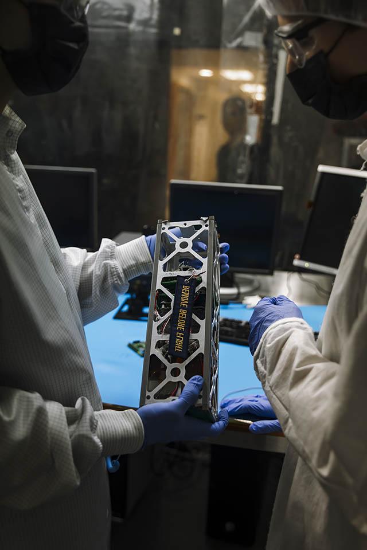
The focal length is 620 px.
In terms of depth, which comes first from the camera: the computer keyboard at (237, 332) or the clear safety glasses at (299, 39)? Tell me briefly.
Answer: It looks like the clear safety glasses is nearer.
Where along the depth axis is the blue nitrile glove at (178, 420), counting from the camera (feet)? Tell me briefly.
Answer: The blue nitrile glove at (178, 420) sits about 4.0 feet away.
depth from camera for the point at (42, 58)
(in feet) Tell me briefly.
Answer: Estimated at 3.7 feet.
